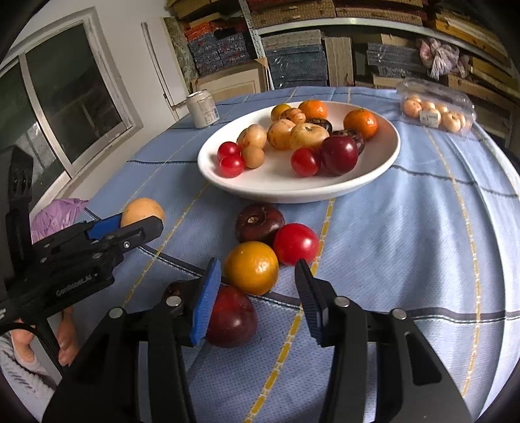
<question>A caption banner slides in from one edge of the photo. From which edge, top or bottom, must it come to cover the red cherry tomato at (295, 243) before the dark fruit at (233, 320)? Format: JSON</question>
<answer>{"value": "top"}</answer>
<question>With image rows numbered from the top starting at zero, is the row number of the dark fruit at (233, 320) smaller than that of the red cherry tomato at (295, 243)? Format: JSON</question>
<answer>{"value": "no"}</answer>
